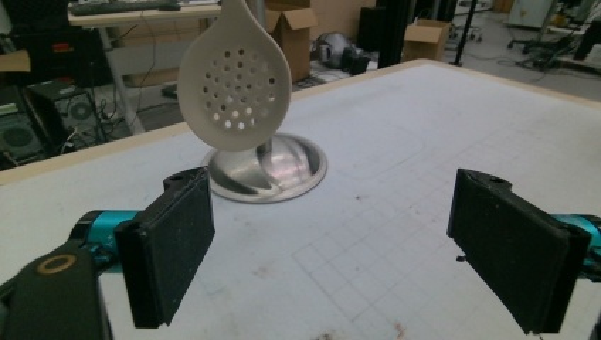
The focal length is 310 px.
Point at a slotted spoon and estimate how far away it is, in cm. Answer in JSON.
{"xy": [234, 82], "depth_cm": 25.0}
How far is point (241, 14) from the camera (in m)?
0.228
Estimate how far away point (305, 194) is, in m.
0.324
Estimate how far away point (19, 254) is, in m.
0.253
